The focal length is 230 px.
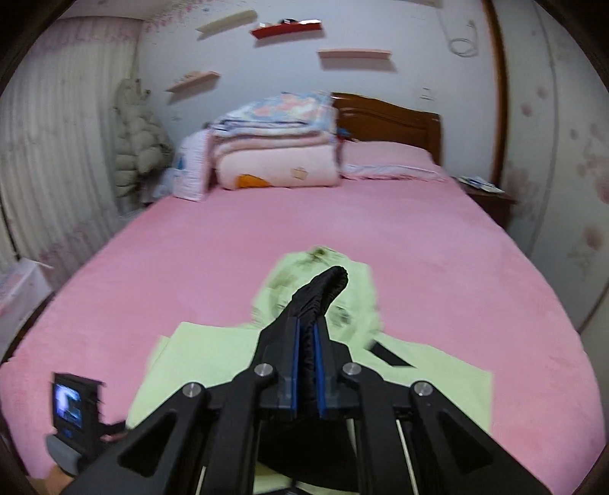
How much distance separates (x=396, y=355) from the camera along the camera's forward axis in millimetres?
335

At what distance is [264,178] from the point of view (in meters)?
1.079

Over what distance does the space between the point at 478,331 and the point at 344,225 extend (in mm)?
510

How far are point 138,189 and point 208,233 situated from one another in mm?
1293

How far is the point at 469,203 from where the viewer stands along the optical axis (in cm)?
87.7

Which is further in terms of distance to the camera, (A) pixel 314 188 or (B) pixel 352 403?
(A) pixel 314 188

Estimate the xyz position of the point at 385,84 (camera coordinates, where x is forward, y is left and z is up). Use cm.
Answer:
(119.3, -54.5, 123.0)

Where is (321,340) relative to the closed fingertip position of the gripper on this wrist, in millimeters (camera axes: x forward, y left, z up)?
(-32, -5, 3)

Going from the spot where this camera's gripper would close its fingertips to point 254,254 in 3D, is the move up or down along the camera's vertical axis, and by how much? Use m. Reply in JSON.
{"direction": "up", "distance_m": 0.059}

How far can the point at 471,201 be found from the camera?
35.00 inches

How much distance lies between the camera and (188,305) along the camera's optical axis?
18.93 inches

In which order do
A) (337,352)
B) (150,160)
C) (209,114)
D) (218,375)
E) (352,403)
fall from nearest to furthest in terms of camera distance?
(352,403)
(337,352)
(218,375)
(150,160)
(209,114)

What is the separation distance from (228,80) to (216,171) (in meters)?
0.944

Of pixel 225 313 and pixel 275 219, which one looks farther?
pixel 275 219

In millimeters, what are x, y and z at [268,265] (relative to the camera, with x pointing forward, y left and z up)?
(593, 98, -7)

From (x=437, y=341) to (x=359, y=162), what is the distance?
110.2 cm

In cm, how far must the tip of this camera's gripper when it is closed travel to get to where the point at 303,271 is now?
38.2

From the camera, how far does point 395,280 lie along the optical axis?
1.668 feet

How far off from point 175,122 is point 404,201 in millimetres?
1936

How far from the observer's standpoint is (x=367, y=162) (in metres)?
1.182

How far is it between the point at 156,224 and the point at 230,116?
63.8cm

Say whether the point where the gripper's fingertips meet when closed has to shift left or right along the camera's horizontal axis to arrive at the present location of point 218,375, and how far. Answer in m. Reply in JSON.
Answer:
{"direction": "left", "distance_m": 0.139}

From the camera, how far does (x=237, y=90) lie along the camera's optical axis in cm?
136.1

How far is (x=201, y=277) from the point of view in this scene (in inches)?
22.21

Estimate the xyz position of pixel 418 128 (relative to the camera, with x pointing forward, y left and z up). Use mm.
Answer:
(1258, -759, 915)

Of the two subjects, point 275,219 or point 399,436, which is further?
point 275,219

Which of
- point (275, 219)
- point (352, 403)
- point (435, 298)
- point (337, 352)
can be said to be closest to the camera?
point (352, 403)
